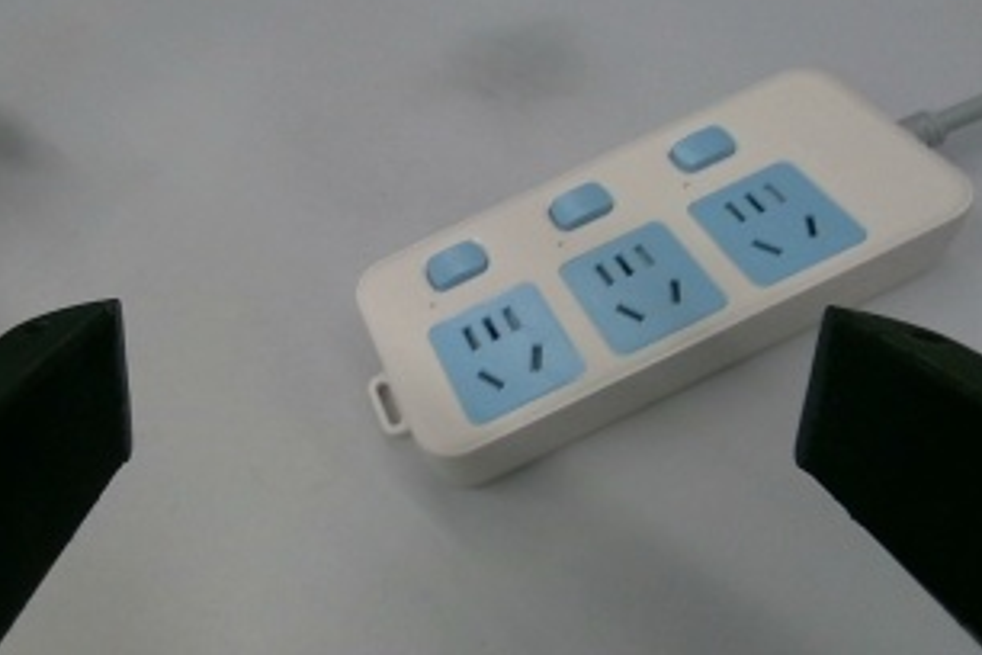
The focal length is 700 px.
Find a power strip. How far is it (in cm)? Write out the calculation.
Location: (771, 210)
Opposite edges: (373, 400), (916, 138)
Size in the image = √((916 - 373)² + (400 - 138)²) = 603 px
True size ≈ 17.7 cm
Depth = focal length × true size / size in the image = 700 × 17.7 / 603 = 20.5 cm
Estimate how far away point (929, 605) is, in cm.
16.0
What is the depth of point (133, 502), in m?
0.231
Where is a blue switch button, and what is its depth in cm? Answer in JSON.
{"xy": [704, 149], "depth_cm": 21.4}
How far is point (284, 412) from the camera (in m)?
0.235
